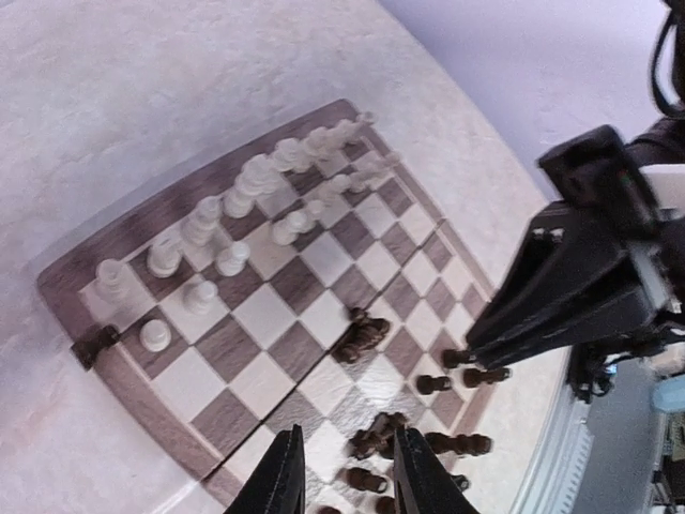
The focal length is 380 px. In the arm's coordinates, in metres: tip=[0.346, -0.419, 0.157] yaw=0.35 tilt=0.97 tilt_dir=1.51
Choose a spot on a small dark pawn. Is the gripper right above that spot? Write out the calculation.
Small dark pawn: at (360, 479)
Spot straight below the gripper: (236, 424)
Error right in the image ≈ 0.077 m
Error up in the image ≈ -0.035 m
Image right, in the arm's axes = (cos(yaw), sin(yaw)) = (cos(0.35), sin(0.35)) = (0.939, 0.343)
Image up, in the arm's axes = (-sin(yaw), cos(yaw)) = (-0.343, 0.939)
Move = error right * image right + error up * image up = 0.077 * (0.939, 0.343) + (-0.035) * (-0.343, 0.939) = (0.084, -0.006) m
New position = tip + move = (0.346, -0.419) + (0.084, -0.006) = (0.430, -0.425) m
Distance to move = sqrt(0.084^2 + (-0.006)^2) = 0.084 m
Lined up (within 0.02 m)? 0.084 >= 0.02, so no
